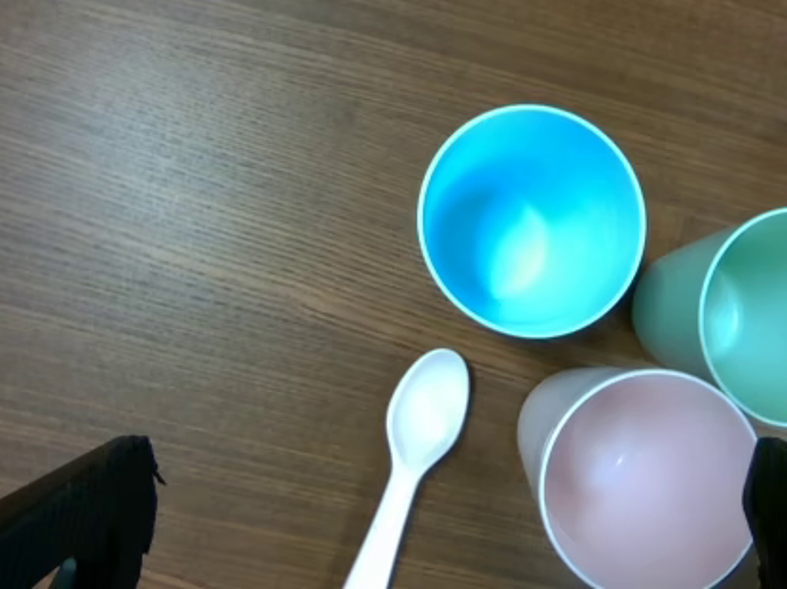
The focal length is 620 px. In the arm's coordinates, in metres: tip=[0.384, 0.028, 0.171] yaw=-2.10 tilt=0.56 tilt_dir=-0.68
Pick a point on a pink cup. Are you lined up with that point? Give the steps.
Pink cup: at (677, 540)
Where the gripper would land: (411, 364)
Error right in the image ≈ 0.091 m
Error up in the image ≈ -0.055 m
Image right, in the arm's axes = (cos(yaw), sin(yaw)) = (cos(-2.10), sin(-2.10)) = (-0.505, -0.863)
Image up, in the arm's axes = (-sin(yaw), cos(yaw)) = (0.863, -0.505)
Move = error right × image right + error up × image up = 0.091 × (-0.505, -0.863) + (-0.055) × (0.863, -0.505) = (-0.093, -0.051) m
Goal = tip + move = (0.384, 0.028) + (-0.093, -0.051) = (0.291, -0.023) m
Length of the move = √((-0.093)² + (-0.051)²) = 0.106 m
Lined up (within 0.02 m)? 0.106 ≥ 0.02, so no
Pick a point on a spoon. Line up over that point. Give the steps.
Spoon: at (425, 415)
Where the gripper would land: (411, 364)
Error right in the image ≈ 0.007 m
Error up in the image ≈ -0.022 m
Image right, in the arm's axes = (cos(yaw), sin(yaw)) = (cos(-2.10), sin(-2.10)) = (-0.505, -0.863)
Image up, in the arm's axes = (-sin(yaw), cos(yaw)) = (0.863, -0.505)
Move = error right × image right + error up × image up = 0.007 × (-0.505, -0.863) + (-0.022) × (0.863, -0.505) = (-0.023, 0.005) m
Goal = tip + move = (0.384, 0.028) + (-0.023, 0.005) = (0.361, 0.033) m
Length of the move = √((-0.023)² + 0.005²) = 0.024 m
Lined up before moving (within 0.02 m)? 0.024 ≥ 0.02, so no
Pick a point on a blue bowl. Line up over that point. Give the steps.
Blue bowl: at (531, 197)
Where the gripper would land: (411, 364)
Error right in the image ≈ 0.052 m
Error up in the image ≈ 0.075 m
Image right, in the arm's axes = (cos(yaw), sin(yaw)) = (cos(-2.10), sin(-2.10)) = (-0.505, -0.863)
Image up, in the arm's axes = (-sin(yaw), cos(yaw)) = (0.863, -0.505)
Move = error right × image right + error up × image up = 0.052 × (-0.505, -0.863) + 0.075 × (0.863, -0.505) = (0.038, -0.083) m
Goal = tip + move = (0.384, 0.028) + (0.038, -0.083) = (0.422, -0.055) m
Length of the move = √(0.038² + (-0.083)²) = 0.091 m
Lined up before moving (within 0.02 m)? 0.091 ≥ 0.02, so no
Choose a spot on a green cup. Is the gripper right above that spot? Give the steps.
Green cup: at (770, 303)
Where the gripper would land: (411, 364)
Error right in the image ≈ 0.158 m
Error up in the image ≈ 0.029 m
Image right, in the arm's axes = (cos(yaw), sin(yaw)) = (cos(-2.10), sin(-2.10)) = (-0.505, -0.863)
Image up, in the arm's axes = (-sin(yaw), cos(yaw)) = (0.863, -0.505)
Move = error right × image right + error up × image up = 0.158 × (-0.505, -0.863) + 0.029 × (0.863, -0.505) = (-0.055, -0.151) m
Goal = tip + move = (0.384, 0.028) + (-0.055, -0.151) = (0.329, -0.123) m
Length of the move = √((-0.055)² + (-0.151)²) = 0.161 m
Lined up (within 0.02 m)? 0.161 ≥ 0.02, so no
